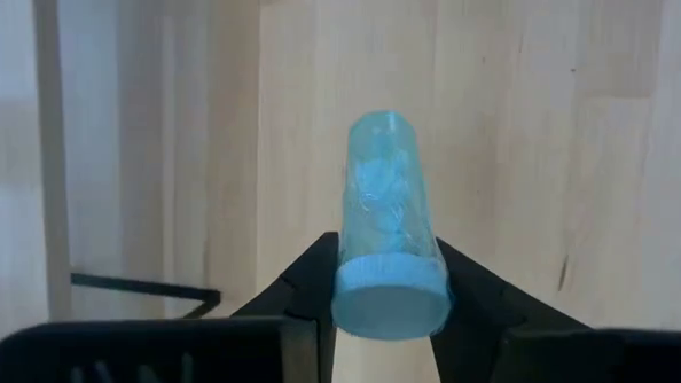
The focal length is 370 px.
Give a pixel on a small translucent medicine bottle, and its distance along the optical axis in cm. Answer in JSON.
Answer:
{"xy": [383, 203], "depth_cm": 8.8}

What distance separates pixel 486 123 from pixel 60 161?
26.0 centimetres

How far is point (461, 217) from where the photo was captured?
274 millimetres

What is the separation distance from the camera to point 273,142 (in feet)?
1.013

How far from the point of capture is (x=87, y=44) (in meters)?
0.348

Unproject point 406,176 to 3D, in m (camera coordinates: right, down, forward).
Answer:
(0.017, -0.004, 0.096)

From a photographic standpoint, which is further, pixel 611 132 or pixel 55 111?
pixel 611 132

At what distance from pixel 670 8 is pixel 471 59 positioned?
123 millimetres

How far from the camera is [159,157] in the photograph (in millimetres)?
339

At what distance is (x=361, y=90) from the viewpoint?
0.936 ft

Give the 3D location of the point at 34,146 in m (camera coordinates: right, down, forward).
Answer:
(-0.148, -0.022, 0.182)

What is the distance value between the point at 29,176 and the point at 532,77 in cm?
30.3

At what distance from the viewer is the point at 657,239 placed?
241mm

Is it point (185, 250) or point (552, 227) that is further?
point (185, 250)

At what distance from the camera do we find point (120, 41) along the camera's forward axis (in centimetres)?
33.8

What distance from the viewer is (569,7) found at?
0.243 metres

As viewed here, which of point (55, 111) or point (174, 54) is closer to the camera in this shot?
point (55, 111)

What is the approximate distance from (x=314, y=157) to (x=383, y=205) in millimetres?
217
